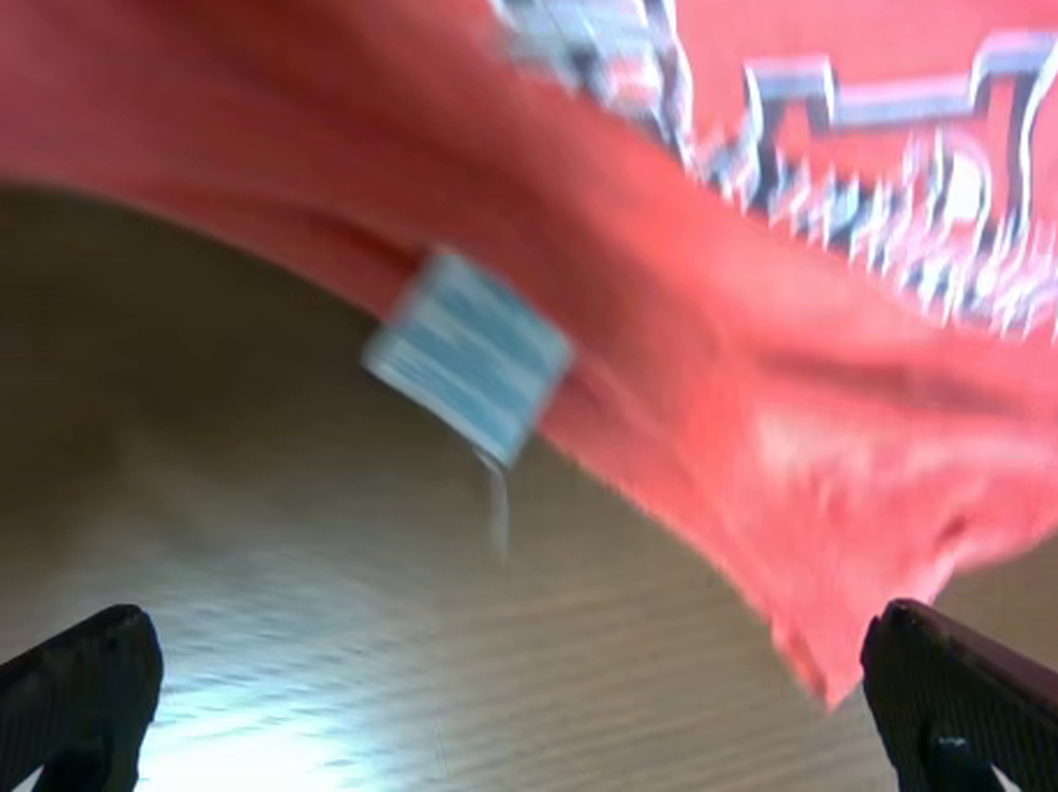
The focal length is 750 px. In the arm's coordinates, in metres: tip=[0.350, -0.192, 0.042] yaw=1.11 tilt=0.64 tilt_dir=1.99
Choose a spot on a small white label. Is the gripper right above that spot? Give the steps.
Small white label: pixel (468, 353)
Spot straight below the gripper: (386, 557)
Error right in the image: about 0.015 m
Error up in the image: about 0.040 m
Image right, in the arm's axes = (cos(yaw), sin(yaw)) = (cos(1.11), sin(1.11)) = (0.445, 0.896)
Image up, in the arm's axes = (-sin(yaw), cos(yaw)) = (-0.896, 0.445)
Move = error right * image right + error up * image up = 0.015 * (0.445, 0.896) + 0.040 * (-0.896, 0.445) = (-0.029, 0.031) m
Goal = tip + move = (0.350, -0.192) + (-0.029, 0.031) = (0.321, -0.161) m
Distance to move = sqrt((-0.029)^2 + 0.031^2) = 0.042 m
Lined up (within 0.02 m)? 0.042 >= 0.02, so no
